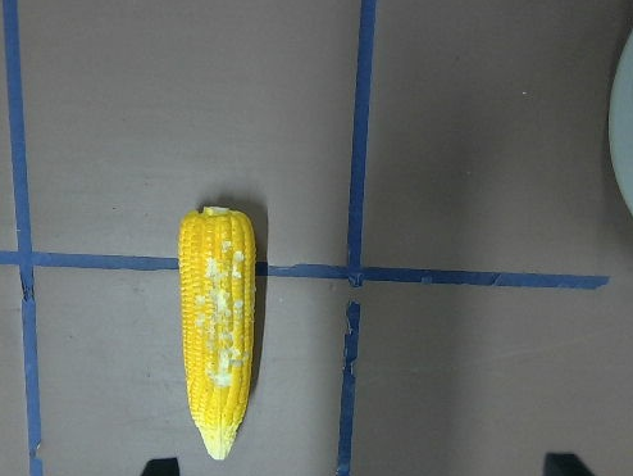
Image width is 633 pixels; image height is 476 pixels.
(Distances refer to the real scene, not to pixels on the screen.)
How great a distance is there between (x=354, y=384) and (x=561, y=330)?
0.534 feet

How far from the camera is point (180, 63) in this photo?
416 mm

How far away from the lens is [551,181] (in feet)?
1.414

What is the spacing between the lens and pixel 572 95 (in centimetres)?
42.0

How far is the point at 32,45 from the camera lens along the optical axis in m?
0.413

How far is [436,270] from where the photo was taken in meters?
0.443

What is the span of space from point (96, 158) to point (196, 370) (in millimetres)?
168

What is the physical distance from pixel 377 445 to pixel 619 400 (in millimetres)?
191

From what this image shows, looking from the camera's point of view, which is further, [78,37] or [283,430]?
[283,430]

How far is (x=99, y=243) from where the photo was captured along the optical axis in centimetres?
43.9

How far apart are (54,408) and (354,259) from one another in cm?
26.3

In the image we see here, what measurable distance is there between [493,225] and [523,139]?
0.210ft

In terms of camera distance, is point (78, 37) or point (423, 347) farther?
point (423, 347)

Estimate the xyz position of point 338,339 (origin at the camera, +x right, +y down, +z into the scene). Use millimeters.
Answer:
(17, 78, 453)

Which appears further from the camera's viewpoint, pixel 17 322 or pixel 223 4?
pixel 17 322

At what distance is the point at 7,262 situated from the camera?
17.37 inches

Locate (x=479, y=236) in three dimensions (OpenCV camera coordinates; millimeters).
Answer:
(120, -1, 438)

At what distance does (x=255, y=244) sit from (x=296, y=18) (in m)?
0.160

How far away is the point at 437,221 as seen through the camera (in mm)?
436

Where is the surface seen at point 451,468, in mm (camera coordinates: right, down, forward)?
(108, 185, 471)

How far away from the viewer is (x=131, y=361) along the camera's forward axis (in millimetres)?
456
